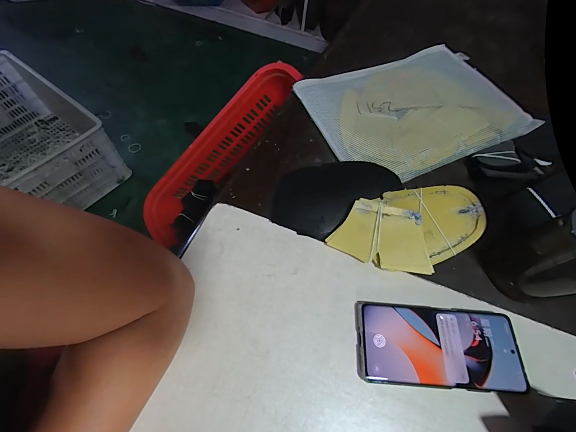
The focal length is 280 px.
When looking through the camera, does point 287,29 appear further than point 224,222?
Yes

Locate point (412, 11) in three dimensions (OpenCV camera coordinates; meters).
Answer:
(0.269, -0.440, 0.594)

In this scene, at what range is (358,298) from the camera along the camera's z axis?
0.313 metres

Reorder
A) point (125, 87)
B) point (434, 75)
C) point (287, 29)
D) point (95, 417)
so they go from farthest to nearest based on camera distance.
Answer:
point (287, 29) > point (125, 87) > point (434, 75) > point (95, 417)

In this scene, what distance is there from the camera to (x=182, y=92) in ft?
4.915

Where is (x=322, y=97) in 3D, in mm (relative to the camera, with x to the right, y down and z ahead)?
(55, -191, 446)

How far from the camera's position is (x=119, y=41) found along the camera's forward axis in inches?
61.78

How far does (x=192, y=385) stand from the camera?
264mm

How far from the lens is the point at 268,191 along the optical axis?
0.376 m

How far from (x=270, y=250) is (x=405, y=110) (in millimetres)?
308

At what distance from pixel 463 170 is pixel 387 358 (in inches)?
11.82

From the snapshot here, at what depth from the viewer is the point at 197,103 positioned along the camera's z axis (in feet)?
4.900

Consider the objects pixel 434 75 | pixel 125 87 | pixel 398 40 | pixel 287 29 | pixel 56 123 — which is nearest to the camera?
pixel 434 75

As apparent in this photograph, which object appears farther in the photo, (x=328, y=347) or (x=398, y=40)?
(x=398, y=40)

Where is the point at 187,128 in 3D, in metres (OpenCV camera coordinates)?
(-0.487, -0.423, 1.334)

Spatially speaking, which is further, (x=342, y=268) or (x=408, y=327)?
(x=342, y=268)

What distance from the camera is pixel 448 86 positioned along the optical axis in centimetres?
45.1

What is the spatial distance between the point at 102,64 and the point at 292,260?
5.667 ft

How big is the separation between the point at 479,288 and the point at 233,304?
0.290 m

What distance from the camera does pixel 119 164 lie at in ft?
3.608

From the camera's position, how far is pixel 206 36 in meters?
1.604

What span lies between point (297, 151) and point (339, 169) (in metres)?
0.068

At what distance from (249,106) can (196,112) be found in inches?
34.57
